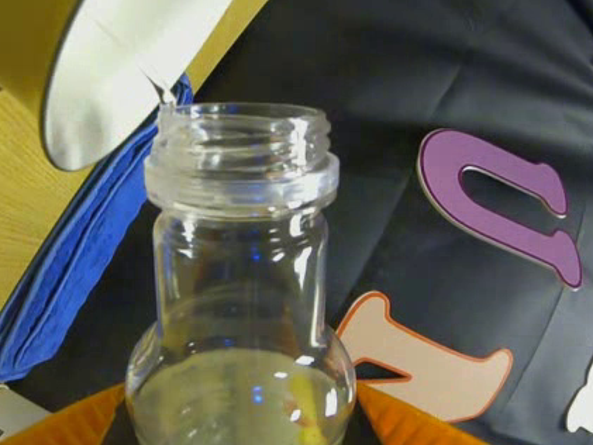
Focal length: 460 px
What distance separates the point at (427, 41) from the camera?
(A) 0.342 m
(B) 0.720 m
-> (B)
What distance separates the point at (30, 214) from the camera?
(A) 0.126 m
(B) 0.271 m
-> (B)
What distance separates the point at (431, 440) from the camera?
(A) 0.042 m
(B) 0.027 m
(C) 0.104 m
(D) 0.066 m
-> (C)
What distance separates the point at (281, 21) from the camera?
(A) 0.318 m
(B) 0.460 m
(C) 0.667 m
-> (C)
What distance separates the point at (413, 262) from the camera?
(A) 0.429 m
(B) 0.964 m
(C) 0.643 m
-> (C)
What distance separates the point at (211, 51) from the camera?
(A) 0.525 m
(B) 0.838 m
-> (A)
